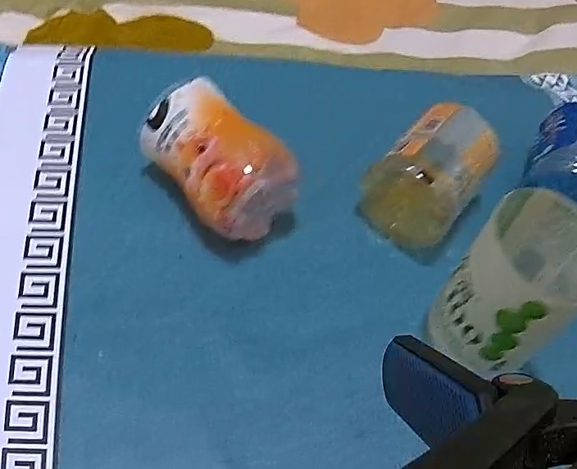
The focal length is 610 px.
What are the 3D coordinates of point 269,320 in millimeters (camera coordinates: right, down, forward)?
(-10, 46, 331)

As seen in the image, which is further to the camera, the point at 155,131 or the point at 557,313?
the point at 155,131

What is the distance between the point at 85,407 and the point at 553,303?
0.729ft

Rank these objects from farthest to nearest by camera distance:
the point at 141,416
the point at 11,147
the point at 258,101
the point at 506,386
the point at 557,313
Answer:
1. the point at 258,101
2. the point at 11,147
3. the point at 141,416
4. the point at 557,313
5. the point at 506,386

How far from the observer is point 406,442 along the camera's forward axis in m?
0.31

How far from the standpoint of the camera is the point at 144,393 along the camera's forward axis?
0.957 ft

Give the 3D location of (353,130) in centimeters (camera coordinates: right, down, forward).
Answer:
(4.7, -7.3, 43.2)

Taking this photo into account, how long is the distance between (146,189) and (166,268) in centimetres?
5.7

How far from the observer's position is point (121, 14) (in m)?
0.76

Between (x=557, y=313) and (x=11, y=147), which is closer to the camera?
(x=557, y=313)

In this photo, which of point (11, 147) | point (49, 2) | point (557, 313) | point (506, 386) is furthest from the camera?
point (49, 2)

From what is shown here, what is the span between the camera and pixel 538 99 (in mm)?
507

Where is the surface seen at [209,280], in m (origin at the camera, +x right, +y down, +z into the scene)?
(-0.044, 0.026, 0.337)

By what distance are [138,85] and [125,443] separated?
0.827 feet

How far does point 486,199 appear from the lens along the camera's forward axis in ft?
1.37

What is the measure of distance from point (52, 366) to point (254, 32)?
598 mm

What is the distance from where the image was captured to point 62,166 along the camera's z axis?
1.180 ft

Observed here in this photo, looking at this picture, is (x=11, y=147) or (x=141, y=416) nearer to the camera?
(x=141, y=416)

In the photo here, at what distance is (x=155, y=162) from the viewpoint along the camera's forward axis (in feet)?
1.14

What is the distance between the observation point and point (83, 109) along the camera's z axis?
1.284ft

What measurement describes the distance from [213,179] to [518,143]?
0.27 m

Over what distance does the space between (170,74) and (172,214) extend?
0.13 m

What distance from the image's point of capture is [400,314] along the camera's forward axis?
0.35 metres
